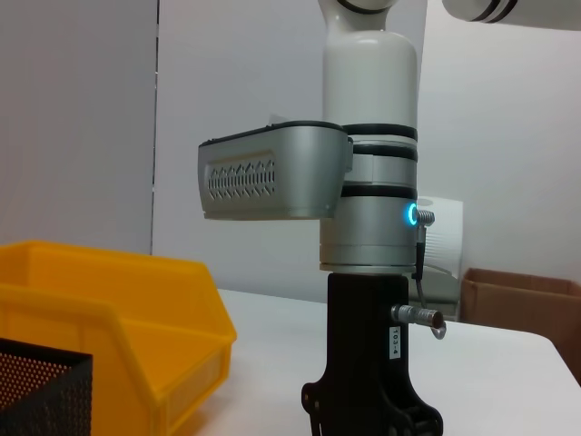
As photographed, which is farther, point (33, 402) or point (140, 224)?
point (140, 224)

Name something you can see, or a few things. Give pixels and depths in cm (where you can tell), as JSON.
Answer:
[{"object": "black mesh pen holder", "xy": [36, 391]}, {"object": "cardboard box", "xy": [517, 301], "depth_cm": 234.3}, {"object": "yellow trash can", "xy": [110, 313], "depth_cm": 35.5}]

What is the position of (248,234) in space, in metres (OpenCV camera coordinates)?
(-0.057, 0.022, 0.863)

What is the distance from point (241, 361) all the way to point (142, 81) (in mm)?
461

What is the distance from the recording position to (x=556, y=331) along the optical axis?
2315 mm

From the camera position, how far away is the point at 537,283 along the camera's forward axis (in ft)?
8.32

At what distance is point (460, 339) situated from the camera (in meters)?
0.70

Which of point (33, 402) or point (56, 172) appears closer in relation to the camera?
point (33, 402)

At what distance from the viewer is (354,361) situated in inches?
12.60

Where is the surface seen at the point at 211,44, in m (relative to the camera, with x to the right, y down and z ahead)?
(-0.111, -0.267, 0.842)

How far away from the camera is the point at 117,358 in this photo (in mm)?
358

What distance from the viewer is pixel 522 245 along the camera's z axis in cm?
255.1

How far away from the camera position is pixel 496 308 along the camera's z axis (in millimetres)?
2365

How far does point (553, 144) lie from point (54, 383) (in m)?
2.59

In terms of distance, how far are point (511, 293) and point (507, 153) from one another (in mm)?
637

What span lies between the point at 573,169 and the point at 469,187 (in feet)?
1.44

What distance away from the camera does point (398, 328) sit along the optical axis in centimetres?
32.2

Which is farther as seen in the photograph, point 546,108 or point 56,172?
point 546,108
